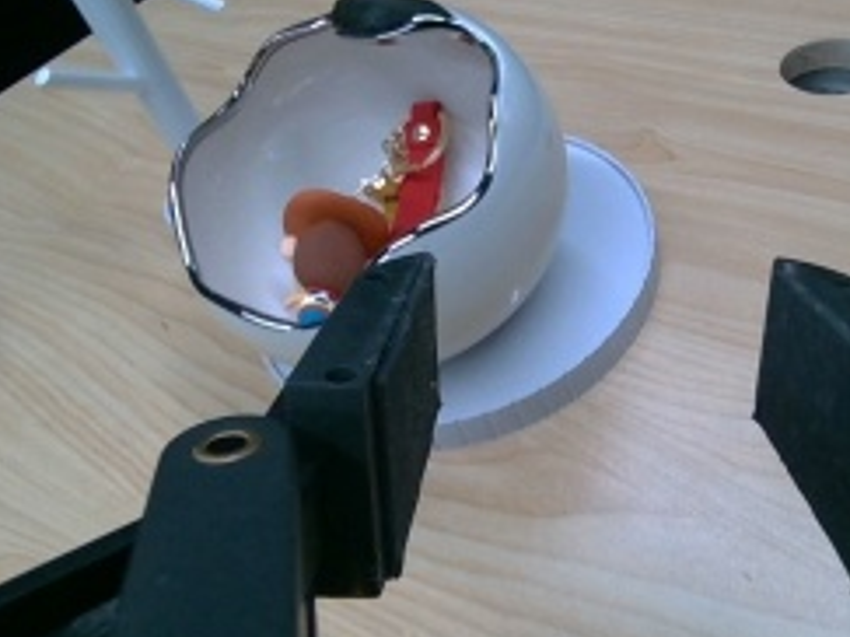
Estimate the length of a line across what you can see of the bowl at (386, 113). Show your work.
Actual span ≈ 12.1 cm
Edges: (254, 345), (503, 38)
Span in the image = √((503 − 254)² + (345 − 38)²) = 395 px
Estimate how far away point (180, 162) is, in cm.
26.4
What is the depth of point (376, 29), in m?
0.234
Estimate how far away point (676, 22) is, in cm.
42.5
